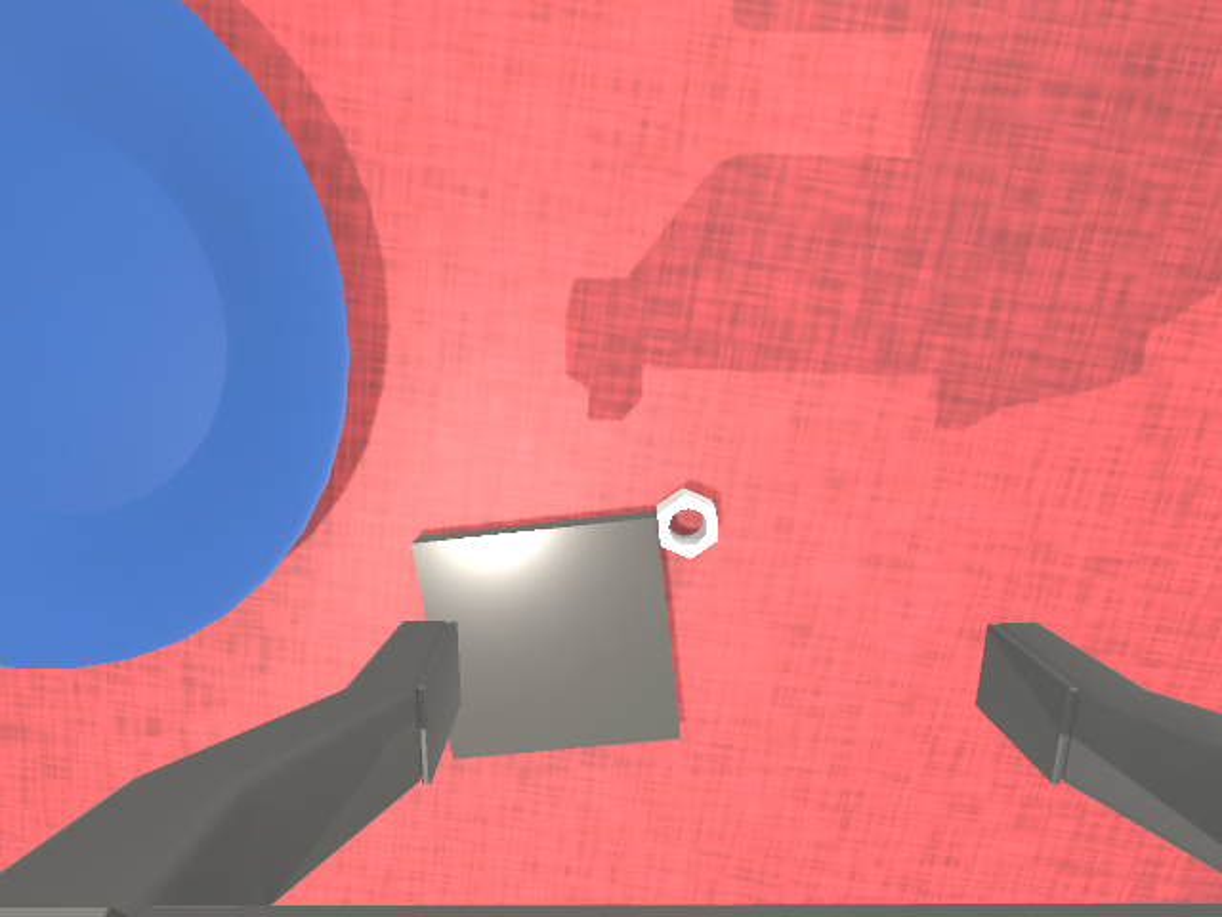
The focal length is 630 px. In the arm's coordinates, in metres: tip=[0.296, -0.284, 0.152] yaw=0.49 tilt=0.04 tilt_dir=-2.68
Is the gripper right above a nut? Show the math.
Nut: pixel (694, 539)
Where the gripper would land: (677, 507)
Gap right in the image ≈ 0.007 m
Gap up in the image ≈ -0.013 m
Image right, in the arm's axes = (cos(yaw), sin(yaw)) = (cos(0.49), sin(0.49)) = (0.882, 0.471)
Image up, in the arm's axes = (-sin(yaw), cos(yaw)) = (-0.471, 0.882)
Move = gap right × image right + gap up × image up = 0.007 × (0.882, 0.471) + (-0.013) × (-0.471, 0.882) = (0.012, -0.008) m
New position = tip + move = (0.296, -0.284) + (0.012, -0.008) = (0.308, -0.292) m
Distance to move = √(0.012² + (-0.008)²) = 0.014 m
Lined up (within 0.02 m)? 0.014 < 0.02, so yes
